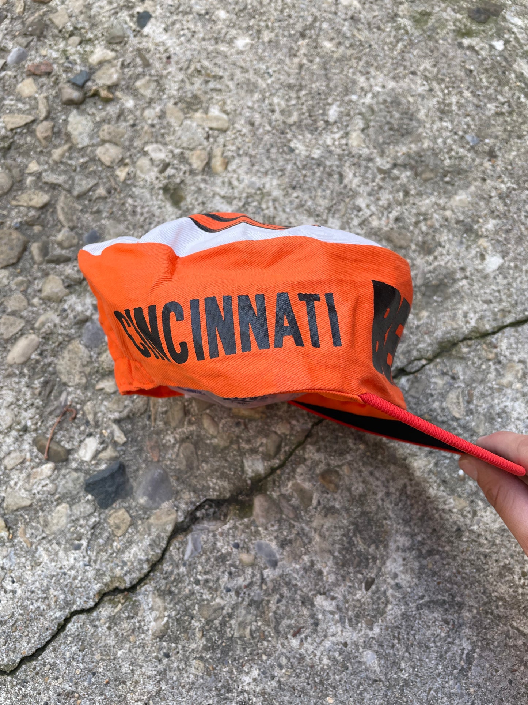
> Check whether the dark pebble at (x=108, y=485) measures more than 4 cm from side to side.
no
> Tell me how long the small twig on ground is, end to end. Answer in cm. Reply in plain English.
The real-world length of the small twig on ground comes to approximately 4.2 cm.
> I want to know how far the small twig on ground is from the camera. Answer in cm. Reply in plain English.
The distance between the lens and the small twig on ground is 47.8 cm.
